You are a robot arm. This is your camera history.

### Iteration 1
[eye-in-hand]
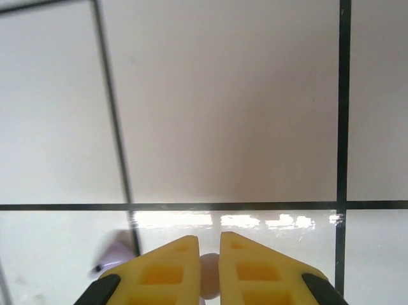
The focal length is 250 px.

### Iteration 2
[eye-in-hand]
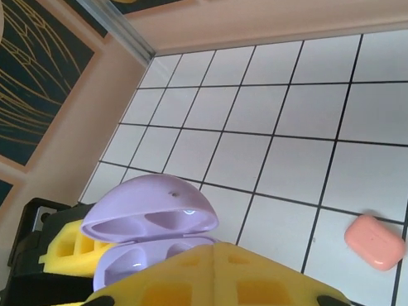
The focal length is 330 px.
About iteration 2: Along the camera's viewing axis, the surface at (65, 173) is 0.755 meters out.

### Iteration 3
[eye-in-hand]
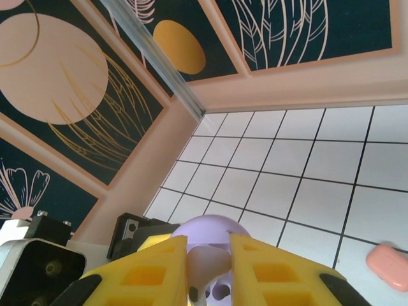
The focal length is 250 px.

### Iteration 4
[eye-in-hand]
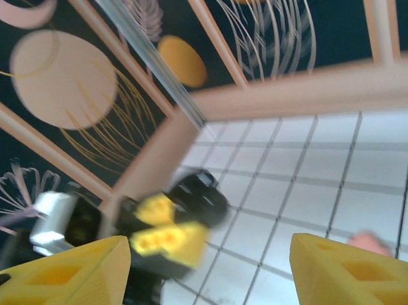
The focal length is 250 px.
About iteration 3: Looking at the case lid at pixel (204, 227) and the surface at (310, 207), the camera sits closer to the case lid at pixel (204, 227).
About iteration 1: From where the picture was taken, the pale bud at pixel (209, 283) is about 0.090 meters away.
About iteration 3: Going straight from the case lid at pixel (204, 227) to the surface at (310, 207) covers 0.419 meters.
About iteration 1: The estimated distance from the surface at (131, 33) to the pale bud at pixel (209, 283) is 0.106 meters.
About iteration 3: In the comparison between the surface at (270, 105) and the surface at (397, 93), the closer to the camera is the surface at (397, 93).
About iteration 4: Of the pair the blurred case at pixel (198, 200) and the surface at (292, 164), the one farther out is the surface at (292, 164).
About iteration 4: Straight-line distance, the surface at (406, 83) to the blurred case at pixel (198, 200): 0.550 meters.
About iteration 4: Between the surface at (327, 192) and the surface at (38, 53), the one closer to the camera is the surface at (327, 192).
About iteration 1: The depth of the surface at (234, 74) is 0.104 meters.
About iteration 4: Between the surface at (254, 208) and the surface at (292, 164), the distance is 0.139 meters.
